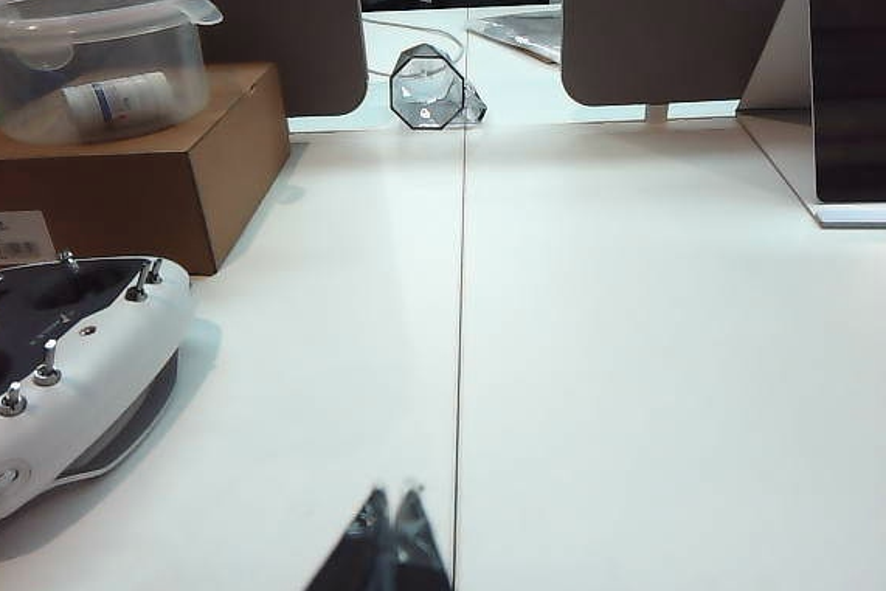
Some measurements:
Question: how far r the fingers from the plastic tub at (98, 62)
(in inches) Roughly is fine.
Answer: About 18 inches.

